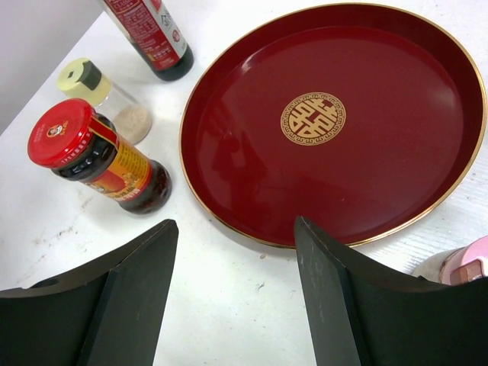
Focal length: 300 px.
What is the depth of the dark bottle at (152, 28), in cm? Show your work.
Real span: about 5.9 cm
Edges: (133, 44), (170, 15)
Span in pixels = sqrt((170 - 133)^2 + (44 - 15)^2) = 47 px
Distance from the camera = focal length * real span / span in pixels = 300 * 5.9 / 47 = 37.7 cm
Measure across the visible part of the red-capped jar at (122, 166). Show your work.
Real span: about 14.0 cm
Edges: (39, 120), (169, 192)
Span in pixels = sqrt((169 - 39)^2 + (192 - 120)^2) = 149 px
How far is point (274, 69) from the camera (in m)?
0.38
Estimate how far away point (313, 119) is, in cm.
32.8
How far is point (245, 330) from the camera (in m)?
0.26
